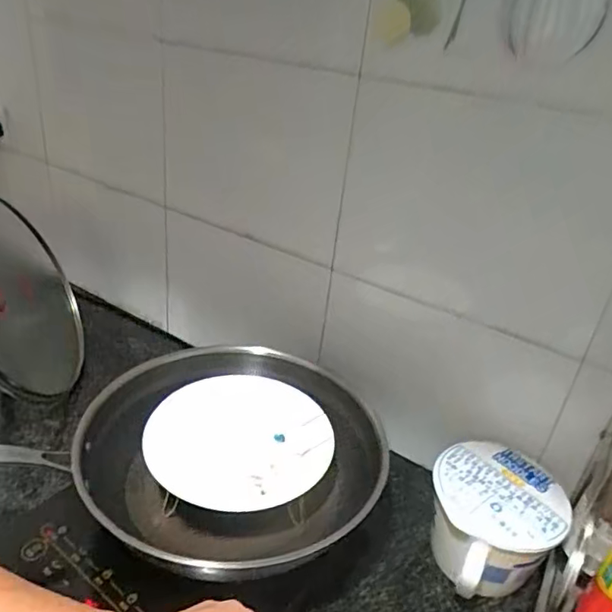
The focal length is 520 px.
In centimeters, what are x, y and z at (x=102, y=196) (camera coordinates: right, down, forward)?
(-39.3, -21.2, 100.7)

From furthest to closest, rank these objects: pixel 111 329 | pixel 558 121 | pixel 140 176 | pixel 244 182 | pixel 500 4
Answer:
pixel 244 182, pixel 111 329, pixel 140 176, pixel 558 121, pixel 500 4

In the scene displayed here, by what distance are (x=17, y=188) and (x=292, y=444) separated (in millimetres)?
977

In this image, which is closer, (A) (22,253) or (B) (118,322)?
(A) (22,253)

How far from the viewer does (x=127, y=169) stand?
0.866m

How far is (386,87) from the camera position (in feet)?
2.181

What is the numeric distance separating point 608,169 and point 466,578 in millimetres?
572

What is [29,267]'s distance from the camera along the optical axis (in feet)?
2.977

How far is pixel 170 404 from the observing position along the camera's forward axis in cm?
60.2

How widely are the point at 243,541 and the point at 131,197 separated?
64.4cm

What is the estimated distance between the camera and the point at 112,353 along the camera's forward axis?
0.937 meters

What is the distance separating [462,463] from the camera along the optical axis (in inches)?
24.63

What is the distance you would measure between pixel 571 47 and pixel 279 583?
647mm

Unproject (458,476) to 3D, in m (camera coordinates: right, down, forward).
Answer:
(0.177, 0.198, 0.607)

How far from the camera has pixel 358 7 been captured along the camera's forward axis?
23.72 inches

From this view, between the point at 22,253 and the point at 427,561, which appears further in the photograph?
the point at 22,253

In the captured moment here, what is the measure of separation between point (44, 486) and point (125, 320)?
1.405 ft

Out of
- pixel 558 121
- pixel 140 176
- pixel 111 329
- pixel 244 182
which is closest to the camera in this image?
pixel 558 121

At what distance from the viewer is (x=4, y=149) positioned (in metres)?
1.138

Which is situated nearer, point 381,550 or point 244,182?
point 381,550

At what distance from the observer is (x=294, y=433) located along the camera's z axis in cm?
60.7

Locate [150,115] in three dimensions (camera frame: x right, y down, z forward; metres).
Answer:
(-0.194, -0.238, 0.654)

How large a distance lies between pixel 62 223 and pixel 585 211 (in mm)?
1048
